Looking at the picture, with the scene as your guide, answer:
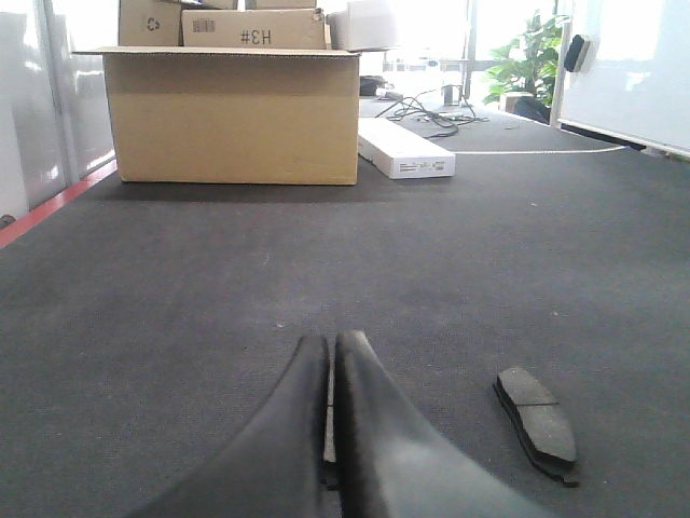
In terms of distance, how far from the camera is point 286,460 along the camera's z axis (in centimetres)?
7.3

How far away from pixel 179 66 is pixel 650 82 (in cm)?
119.6

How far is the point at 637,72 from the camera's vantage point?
1.447 meters

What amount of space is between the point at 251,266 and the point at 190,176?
0.438 metres

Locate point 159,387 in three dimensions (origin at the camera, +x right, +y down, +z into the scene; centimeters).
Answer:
(-13.5, 12.1, 42.8)

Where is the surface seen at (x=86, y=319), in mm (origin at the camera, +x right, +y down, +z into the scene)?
(-240, 83, 534)

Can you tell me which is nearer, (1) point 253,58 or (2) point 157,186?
(1) point 253,58

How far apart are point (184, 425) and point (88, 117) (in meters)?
0.979

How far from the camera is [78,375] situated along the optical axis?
1.464 ft

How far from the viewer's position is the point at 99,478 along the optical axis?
342mm

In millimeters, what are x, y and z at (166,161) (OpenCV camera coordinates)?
(-311, -144, 1026)

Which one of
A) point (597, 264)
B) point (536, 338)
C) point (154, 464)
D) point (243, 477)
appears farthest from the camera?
point (597, 264)

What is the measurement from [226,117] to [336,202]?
26.8 centimetres

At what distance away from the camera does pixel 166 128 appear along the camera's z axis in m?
1.002

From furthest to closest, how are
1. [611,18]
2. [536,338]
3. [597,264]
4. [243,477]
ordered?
[611,18] > [597,264] > [536,338] > [243,477]

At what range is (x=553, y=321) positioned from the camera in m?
0.537

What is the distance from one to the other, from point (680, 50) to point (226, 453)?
61.53 inches

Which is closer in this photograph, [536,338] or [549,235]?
[536,338]

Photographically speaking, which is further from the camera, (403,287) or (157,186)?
(157,186)

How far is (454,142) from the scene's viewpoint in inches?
60.63

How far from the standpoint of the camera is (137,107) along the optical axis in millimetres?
988

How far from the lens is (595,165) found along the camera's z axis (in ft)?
4.073

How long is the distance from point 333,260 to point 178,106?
0.497 meters
